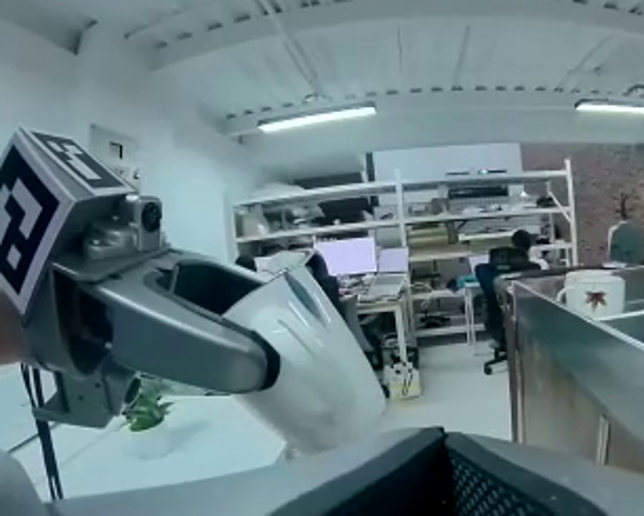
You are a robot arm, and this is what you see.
> Camera distance of the surface at [407, 60]?
1. 129 cm 2. 550 cm 3. 266 cm
3. 266 cm
> Which has the larger depth value, the surface at [182, 407] or the surface at [400, 338]?
1. the surface at [182, 407] 2. the surface at [400, 338]
2. the surface at [400, 338]
> Work out how far the surface at [365, 62] is from the camera's viewpoint.
1. 276 cm 2. 478 cm
1. 276 cm
